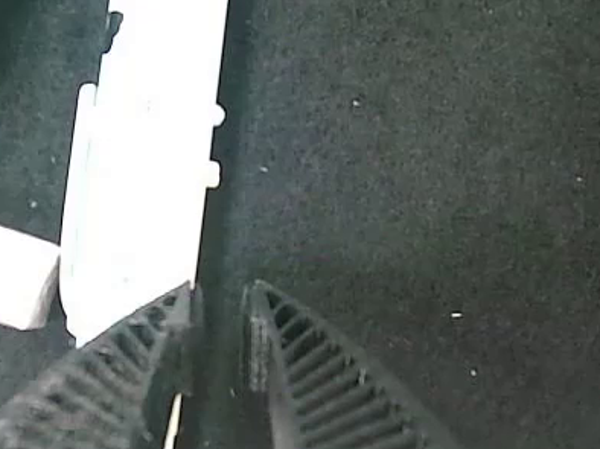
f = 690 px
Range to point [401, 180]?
5.6 in.
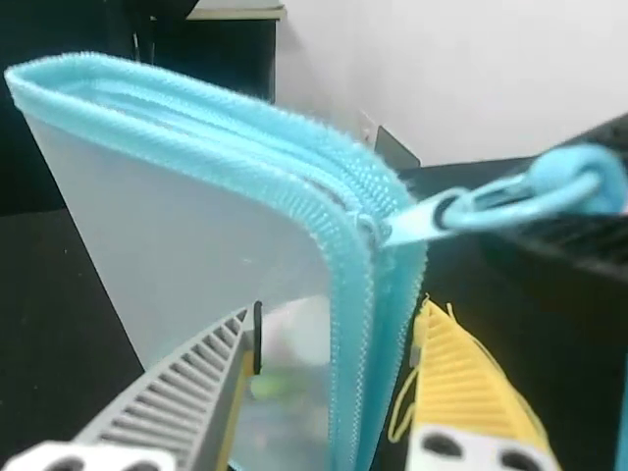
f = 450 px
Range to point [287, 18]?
55.3 in.
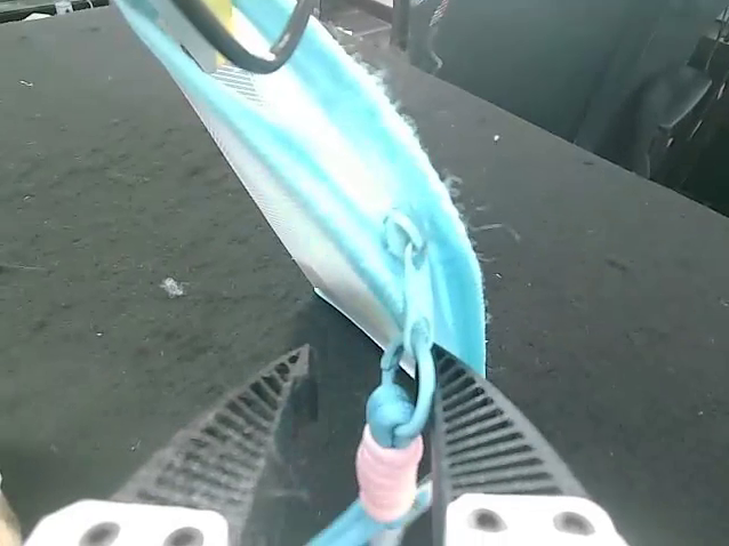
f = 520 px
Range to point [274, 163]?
5.9 in.
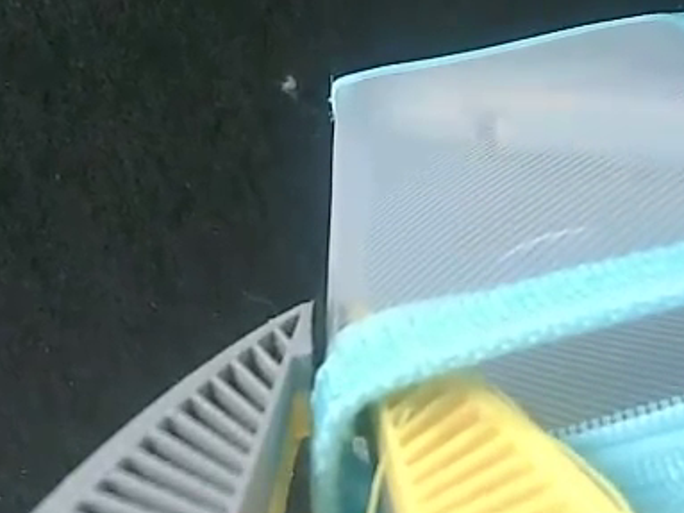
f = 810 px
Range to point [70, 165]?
9.2 in.
